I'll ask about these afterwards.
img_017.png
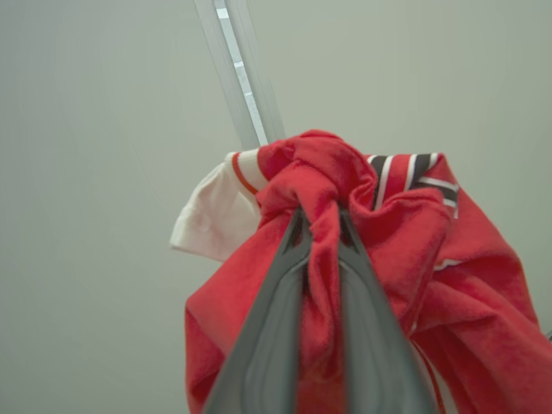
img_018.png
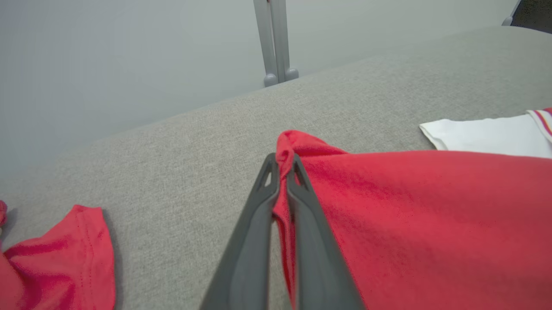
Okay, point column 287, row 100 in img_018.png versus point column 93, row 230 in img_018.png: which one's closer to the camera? point column 93, row 230 in img_018.png
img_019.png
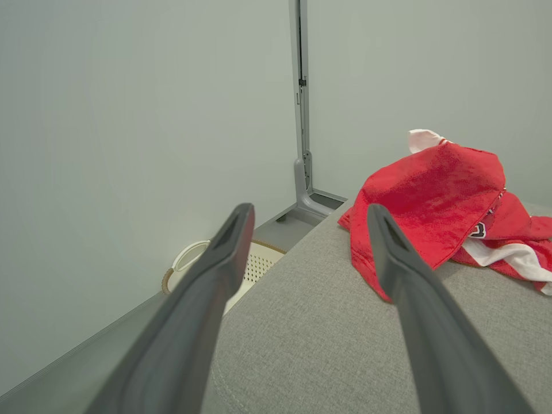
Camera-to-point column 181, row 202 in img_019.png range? 67.3 centimetres
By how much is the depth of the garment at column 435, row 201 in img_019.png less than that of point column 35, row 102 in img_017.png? 14.0 centimetres
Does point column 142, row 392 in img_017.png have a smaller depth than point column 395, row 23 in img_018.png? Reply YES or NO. YES
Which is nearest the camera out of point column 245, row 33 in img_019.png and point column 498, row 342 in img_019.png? point column 498, row 342 in img_019.png
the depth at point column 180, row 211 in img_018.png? 17.1 centimetres
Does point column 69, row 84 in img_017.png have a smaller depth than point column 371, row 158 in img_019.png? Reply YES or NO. YES
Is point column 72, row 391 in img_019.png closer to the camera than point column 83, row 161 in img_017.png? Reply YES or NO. NO
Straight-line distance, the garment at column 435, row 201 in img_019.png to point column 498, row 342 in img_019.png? 14.6 centimetres
